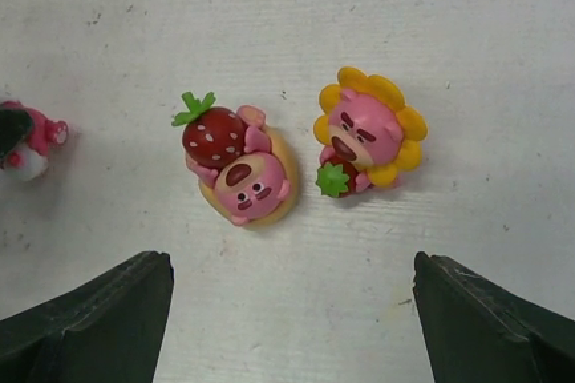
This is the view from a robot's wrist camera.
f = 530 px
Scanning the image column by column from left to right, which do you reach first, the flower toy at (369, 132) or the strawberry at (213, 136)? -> the strawberry
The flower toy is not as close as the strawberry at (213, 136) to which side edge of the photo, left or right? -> left
